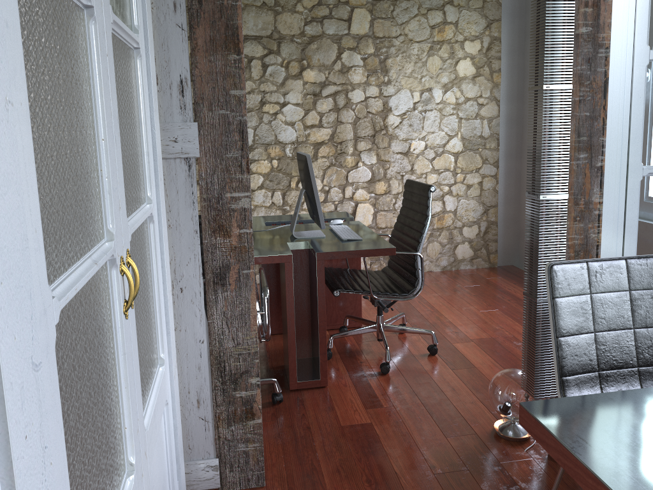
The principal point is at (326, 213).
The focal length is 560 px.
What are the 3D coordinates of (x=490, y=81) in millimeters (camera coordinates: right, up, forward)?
(1477, 1188, 5080)

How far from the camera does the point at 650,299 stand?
1.84 m

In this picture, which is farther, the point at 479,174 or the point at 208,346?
the point at 479,174

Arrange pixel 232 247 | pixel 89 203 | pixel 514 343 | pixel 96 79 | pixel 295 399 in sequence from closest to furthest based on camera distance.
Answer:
1. pixel 89 203
2. pixel 96 79
3. pixel 232 247
4. pixel 295 399
5. pixel 514 343

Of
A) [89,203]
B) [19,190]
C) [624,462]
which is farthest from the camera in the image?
[624,462]

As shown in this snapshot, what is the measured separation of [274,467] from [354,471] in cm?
33

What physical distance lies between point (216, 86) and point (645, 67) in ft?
5.16

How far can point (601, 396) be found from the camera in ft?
4.79

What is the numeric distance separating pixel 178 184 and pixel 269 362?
1698mm

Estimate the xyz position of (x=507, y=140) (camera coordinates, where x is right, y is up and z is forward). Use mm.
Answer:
(1671, 672, 5218)

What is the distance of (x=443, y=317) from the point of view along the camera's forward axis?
4.02 m

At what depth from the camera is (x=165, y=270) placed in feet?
5.32

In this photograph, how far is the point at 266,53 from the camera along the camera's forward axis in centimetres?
473

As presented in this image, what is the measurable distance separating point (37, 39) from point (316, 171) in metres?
4.25

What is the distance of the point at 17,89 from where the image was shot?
58 centimetres

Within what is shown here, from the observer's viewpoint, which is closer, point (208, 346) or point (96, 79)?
point (96, 79)

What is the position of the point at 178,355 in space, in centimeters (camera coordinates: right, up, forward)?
(-54, -52, 205)

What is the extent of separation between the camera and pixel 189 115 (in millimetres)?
1937

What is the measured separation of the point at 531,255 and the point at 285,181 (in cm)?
301

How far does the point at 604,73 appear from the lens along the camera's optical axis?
2063mm

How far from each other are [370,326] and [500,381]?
110 cm

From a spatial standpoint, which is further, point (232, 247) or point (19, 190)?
point (232, 247)

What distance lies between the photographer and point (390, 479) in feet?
7.24
